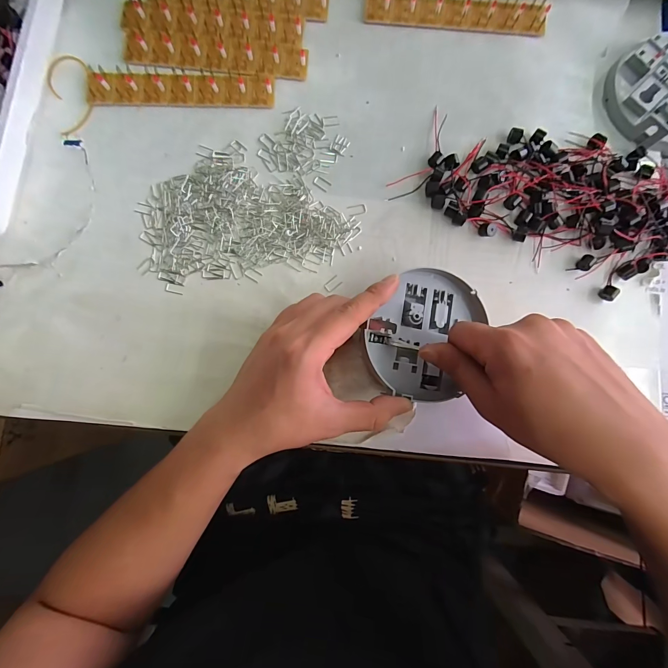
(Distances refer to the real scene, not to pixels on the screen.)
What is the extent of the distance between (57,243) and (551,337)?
1.272ft

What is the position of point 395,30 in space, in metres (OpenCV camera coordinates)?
(0.058, -0.285, 0.321)

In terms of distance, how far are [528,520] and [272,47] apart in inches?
31.16

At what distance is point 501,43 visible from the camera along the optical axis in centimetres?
32.0

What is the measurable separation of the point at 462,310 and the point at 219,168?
24.6 centimetres

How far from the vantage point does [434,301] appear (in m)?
0.279

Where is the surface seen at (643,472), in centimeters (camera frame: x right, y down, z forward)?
(15.6, 7.0, 17.2)

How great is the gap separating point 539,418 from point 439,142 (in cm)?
24.5

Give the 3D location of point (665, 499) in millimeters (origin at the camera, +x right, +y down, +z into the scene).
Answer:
(165, 83, 170)

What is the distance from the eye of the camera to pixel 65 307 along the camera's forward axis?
0.959ft

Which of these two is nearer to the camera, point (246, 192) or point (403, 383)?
point (403, 383)

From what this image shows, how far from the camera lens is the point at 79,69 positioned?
316 mm

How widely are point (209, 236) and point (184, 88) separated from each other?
0.139 m

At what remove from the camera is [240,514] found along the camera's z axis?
1.269ft

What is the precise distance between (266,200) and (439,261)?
163mm

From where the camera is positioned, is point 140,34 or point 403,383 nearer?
point 403,383

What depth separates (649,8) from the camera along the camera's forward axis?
323 millimetres

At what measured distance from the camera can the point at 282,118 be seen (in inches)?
12.29

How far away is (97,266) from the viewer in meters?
0.295

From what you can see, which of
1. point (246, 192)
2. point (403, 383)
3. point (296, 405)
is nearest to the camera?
point (296, 405)

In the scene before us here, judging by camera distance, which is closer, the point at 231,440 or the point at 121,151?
the point at 231,440

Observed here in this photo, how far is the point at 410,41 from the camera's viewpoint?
322mm

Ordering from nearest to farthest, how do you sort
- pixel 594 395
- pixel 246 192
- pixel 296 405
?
1. pixel 594 395
2. pixel 296 405
3. pixel 246 192
